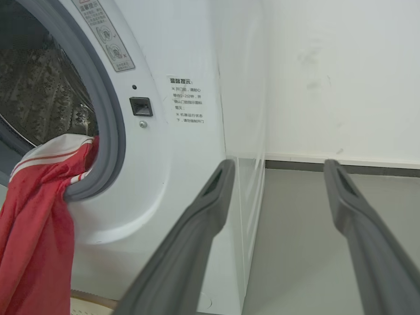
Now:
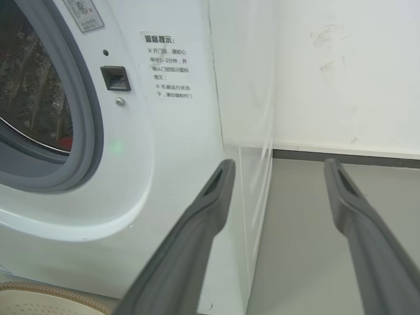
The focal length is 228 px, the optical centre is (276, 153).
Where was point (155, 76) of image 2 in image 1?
[176, 107]
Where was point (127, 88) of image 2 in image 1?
[150, 114]
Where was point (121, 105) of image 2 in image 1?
[143, 127]
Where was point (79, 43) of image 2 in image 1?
[112, 79]
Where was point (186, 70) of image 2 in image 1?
[200, 103]
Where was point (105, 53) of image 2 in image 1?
[134, 87]
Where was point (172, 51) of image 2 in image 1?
[190, 89]
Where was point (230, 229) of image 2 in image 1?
[230, 232]
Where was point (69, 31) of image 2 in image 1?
[105, 70]
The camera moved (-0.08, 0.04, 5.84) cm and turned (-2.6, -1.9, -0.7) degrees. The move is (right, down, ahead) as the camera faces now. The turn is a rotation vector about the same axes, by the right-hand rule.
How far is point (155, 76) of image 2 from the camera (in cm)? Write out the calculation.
Match in image 1: (176, 107)
Lens distortion: small
Without the rotation = (176, 107) rotated by (2.6, 1.9, 0.7) degrees = (185, 96)
Parallax in x = 185 - 155 = 30 px
Pixels from centre = 185 - 276 = -91 px
Depth = (focal length × move right - pixels from centre × move ahead) / parallax = (228 × (-0.08) - (-91) × 5.84) / 30 = (-18.24 - (-531.44)) / 30 = 513.2 / 30 = 17.1 cm
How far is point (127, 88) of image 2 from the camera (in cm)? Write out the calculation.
Match in image 1: (150, 114)
Lens distortion: small
Without the rotation = (150, 114) rotated by (2.6, 1.9, 0.7) degrees = (159, 103)
Parallax in x = 159 - 127 = 32 px
Pixels from centre = 159 - 276 = -117 px
Depth = (focal length × move right - pixels from centre × move ahead) / parallax = (228 × (-0.08) - (-117) × 5.84) / 32 = (-18.24 - (-683.28)) / 32 = 665.04 / 32 = 20.8 cm
